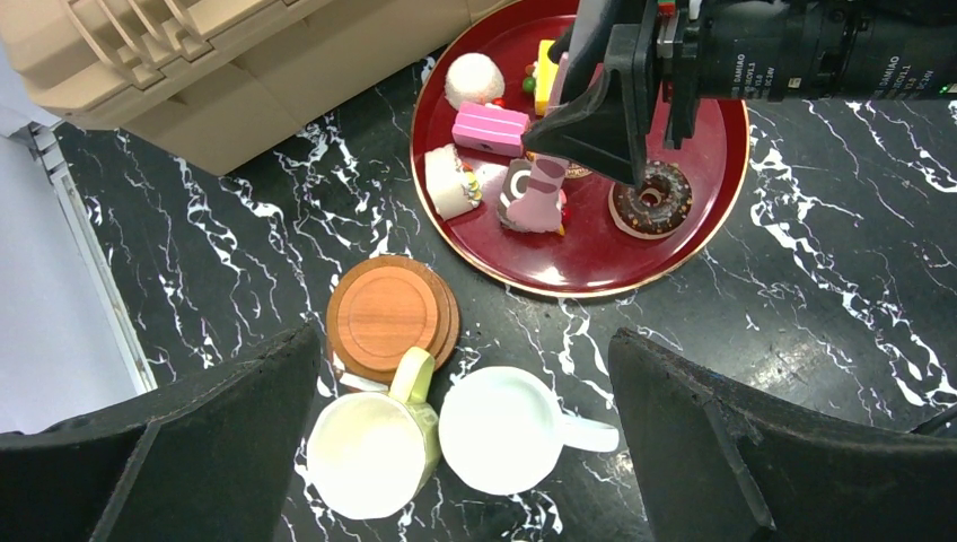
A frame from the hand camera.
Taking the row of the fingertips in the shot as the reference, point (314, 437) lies below it.
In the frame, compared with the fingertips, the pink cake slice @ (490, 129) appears higher.
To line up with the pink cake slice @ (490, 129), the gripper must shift right.
